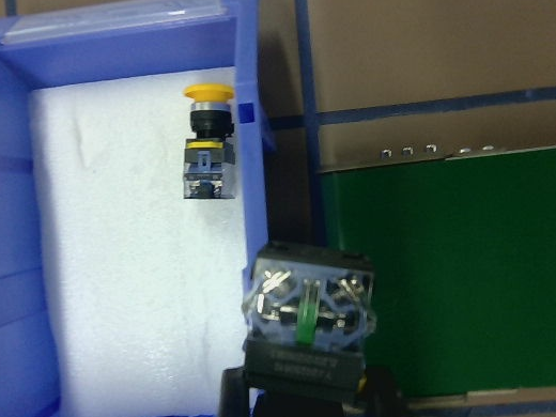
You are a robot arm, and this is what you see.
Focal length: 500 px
the depth at the point at <503, 368>?
a: 0.96 m
b: 0.31 m
c: 0.55 m
Answer: b
The point at <155, 16> — depth?
a: 0.51 m
b: 0.33 m
Answer: b
distance camera the point at <64, 267>
a: 0.37 m
b: 0.13 m
c: 0.22 m
d: 0.64 m
Answer: a
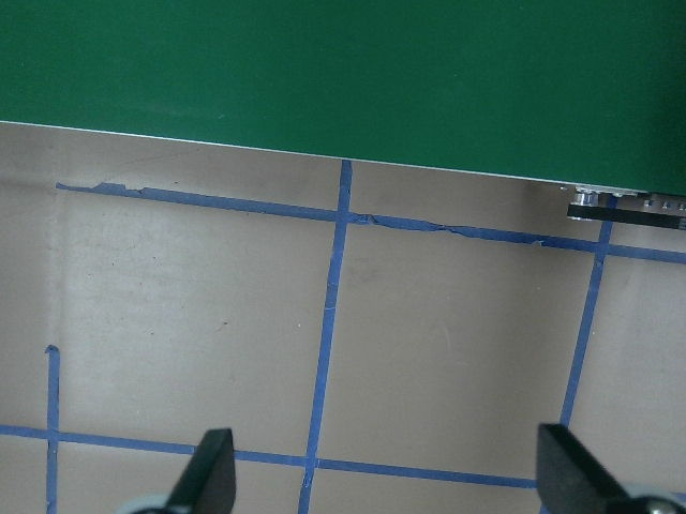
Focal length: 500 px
the depth at the point at <60, 375>?
a: 0.46 m
b: 0.18 m
c: 0.29 m
Answer: a
The point at <412, 132> — depth?
a: 0.59 m
b: 0.36 m
Answer: b
distance camera the point at <33, 388>
a: 0.46 m
b: 0.99 m
Answer: a
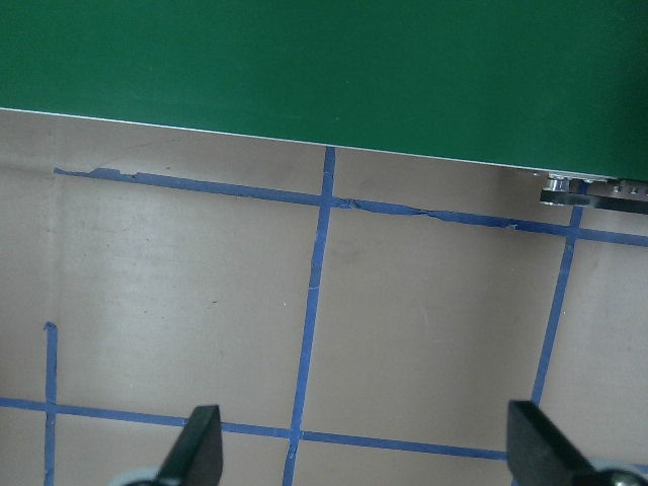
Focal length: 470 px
the depth at the point at <78, 106>?
a: 0.35 m
b: 0.18 m
c: 0.09 m
Answer: a
The point at <520, 455> — depth?
a: 0.03 m
b: 0.06 m
c: 0.13 m
Answer: c
distance camera the point at <489, 102>
a: 0.36 m
b: 1.04 m
c: 0.61 m
Answer: a
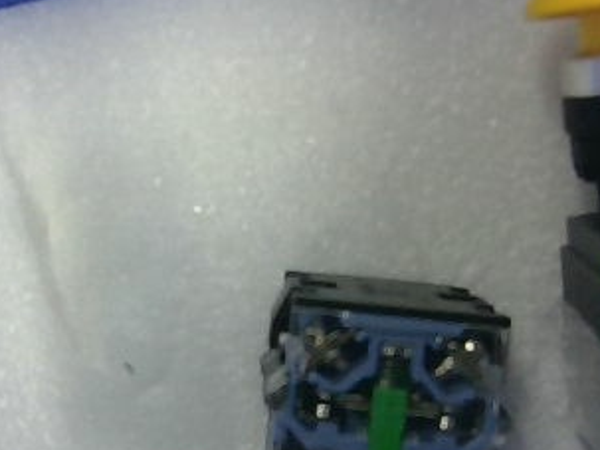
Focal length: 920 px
the depth at the point at <80, 351>?
a: 0.36 m
b: 0.75 m
c: 0.17 m
Answer: c
The point at <317, 44> — depth?
a: 0.08 m
b: 0.16 m
Answer: b
distance camera the point at <303, 26>
a: 0.24 m
b: 0.16 m
c: 0.35 m
Answer: b
